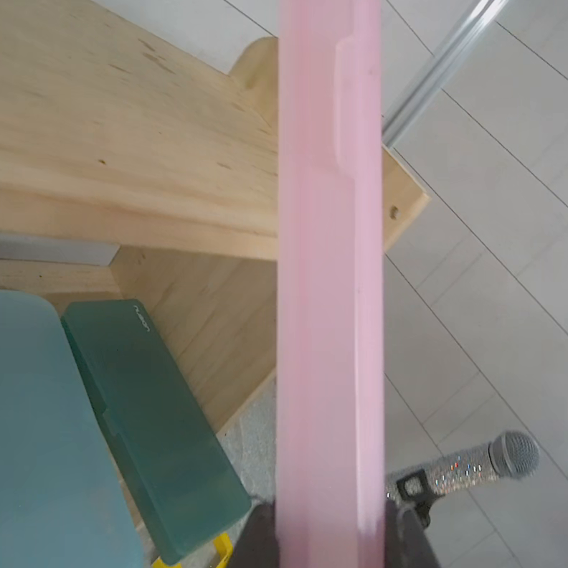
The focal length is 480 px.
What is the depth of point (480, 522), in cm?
71.9
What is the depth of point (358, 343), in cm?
9.5
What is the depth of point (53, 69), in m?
0.205
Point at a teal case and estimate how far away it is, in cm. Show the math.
Position in the image: (183, 483)
Opposite edges: (99, 301), (210, 540)
Apparent size = √((210 - 99)² + (540 - 301)²) = 264 px
Physical size ≈ 19.4 cm
Distance = focal length × physical size / apparent size = 480 × 19.4 / 264 = 35.3 cm
